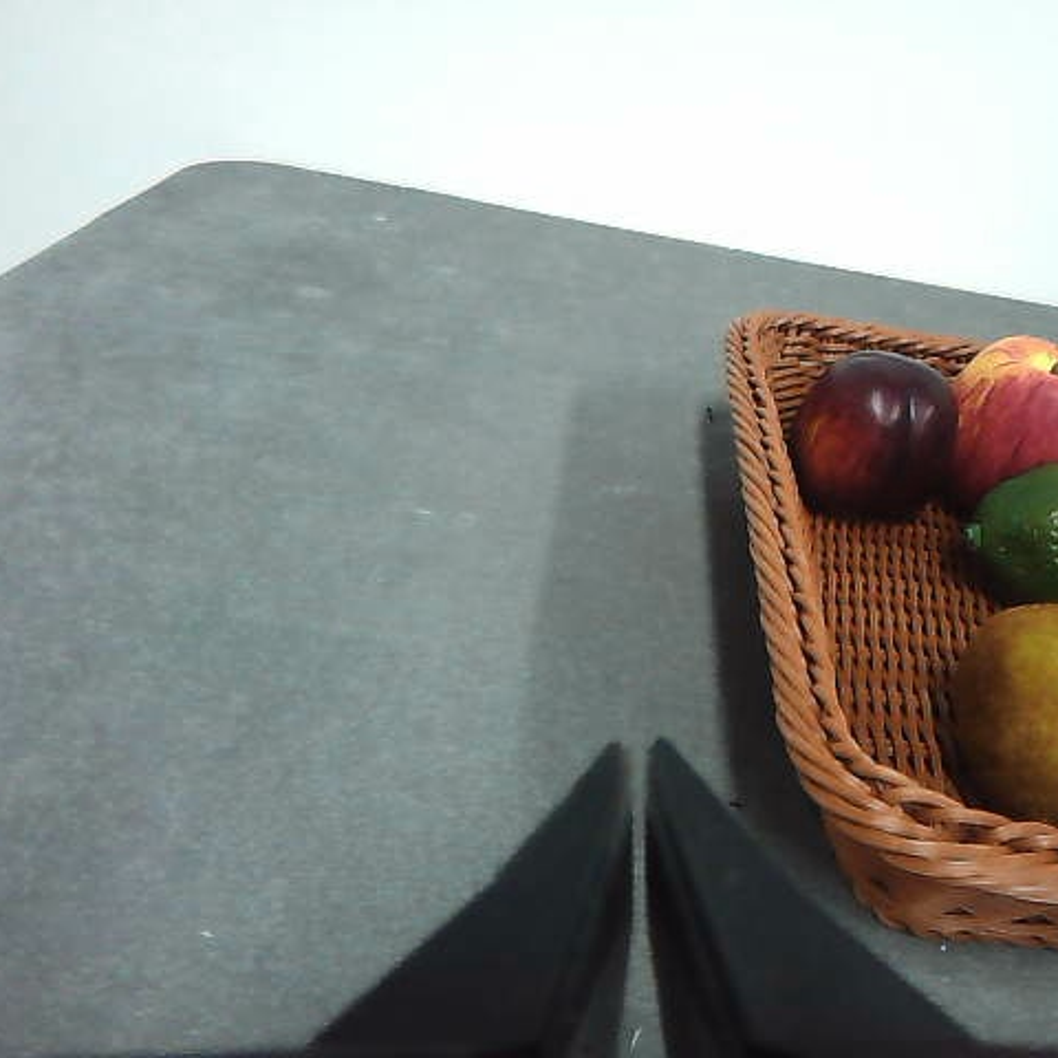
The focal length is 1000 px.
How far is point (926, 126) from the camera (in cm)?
67.3
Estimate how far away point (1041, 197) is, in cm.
70.2
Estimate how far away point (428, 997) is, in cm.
7.3
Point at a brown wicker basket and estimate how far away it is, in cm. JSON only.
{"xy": [871, 605], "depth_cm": 35.6}
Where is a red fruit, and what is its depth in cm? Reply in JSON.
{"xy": [876, 424], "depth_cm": 37.1}
